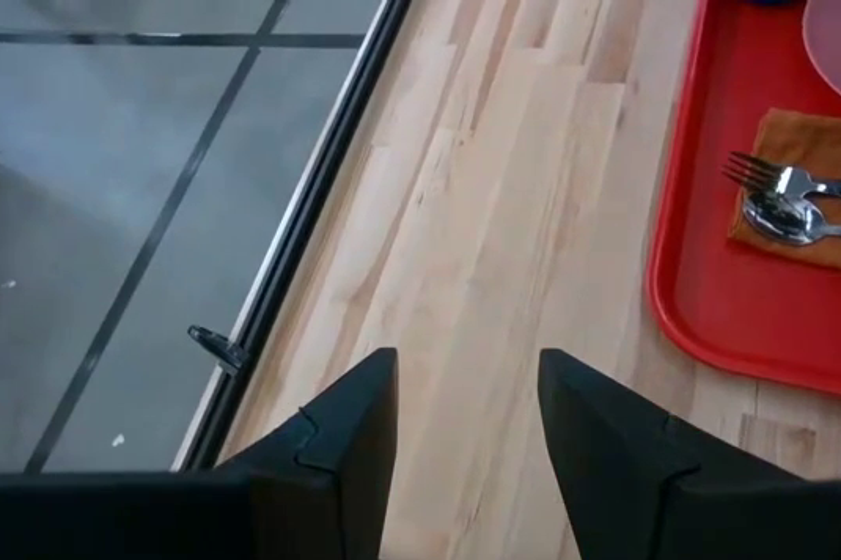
> How far away along the pointing direction is the fork near (766, 170) from the gripper fingertips in inches? Tell me briefly.
12 in ahead.
> Do I correct left or right to get aligned with the fork near (766, 170)? Tell me briefly.
Pretty sure it's right.
> Determine the axial distance between the fingertips and the spoon near (788, 225). In inches, please. Tell me briefly.
Still 11 in.
> What lateral offset do the fingertips have to make up to be aligned with the spoon near (788, 225) in inches? Tell me briefly.
Best guess: 10 in right.
